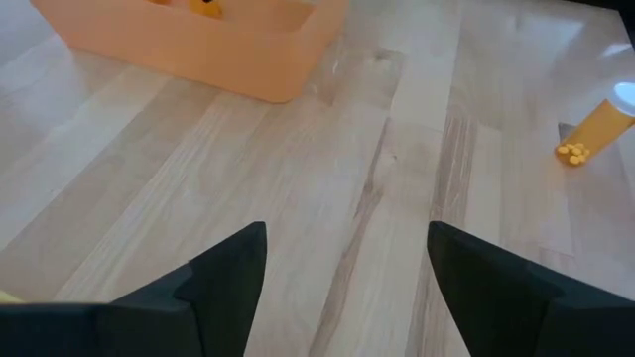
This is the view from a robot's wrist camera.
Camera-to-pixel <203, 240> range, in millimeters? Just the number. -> 196
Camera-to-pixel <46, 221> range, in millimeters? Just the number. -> 197
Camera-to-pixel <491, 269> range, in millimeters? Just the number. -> 73
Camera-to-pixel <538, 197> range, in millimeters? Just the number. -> 229
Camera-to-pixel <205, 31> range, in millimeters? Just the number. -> 231
